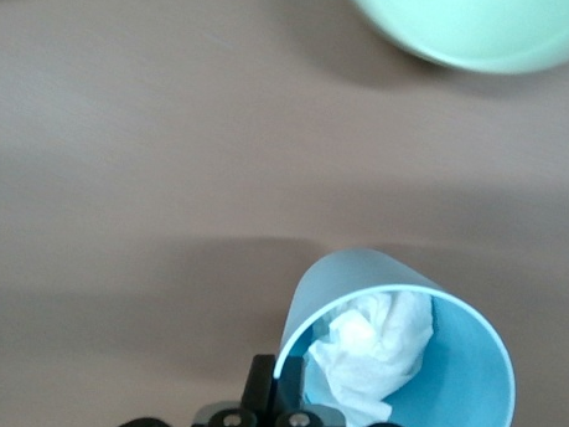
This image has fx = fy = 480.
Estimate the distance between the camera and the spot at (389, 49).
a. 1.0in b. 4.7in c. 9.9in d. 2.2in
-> c
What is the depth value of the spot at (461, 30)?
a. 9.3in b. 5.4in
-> a
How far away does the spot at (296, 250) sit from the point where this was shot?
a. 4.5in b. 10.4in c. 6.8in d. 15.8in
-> b
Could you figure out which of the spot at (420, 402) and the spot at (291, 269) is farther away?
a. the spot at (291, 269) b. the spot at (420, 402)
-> a
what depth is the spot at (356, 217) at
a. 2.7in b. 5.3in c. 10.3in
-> c
